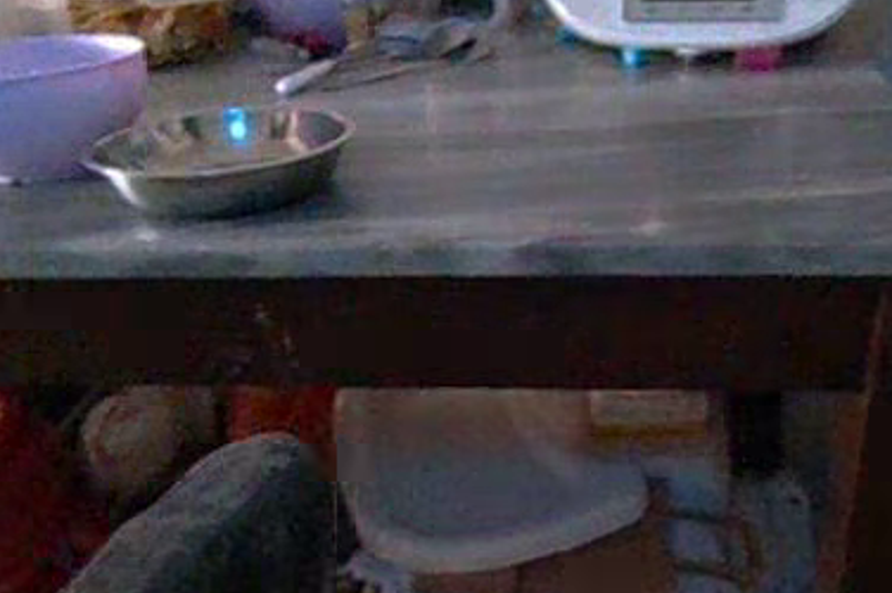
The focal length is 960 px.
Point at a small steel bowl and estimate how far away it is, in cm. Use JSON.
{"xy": [214, 176], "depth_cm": 44.7}
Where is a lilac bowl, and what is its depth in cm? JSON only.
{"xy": [8, 110], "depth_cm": 48.9}
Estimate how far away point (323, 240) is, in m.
0.427
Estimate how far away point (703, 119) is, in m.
0.591
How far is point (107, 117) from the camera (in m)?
0.521
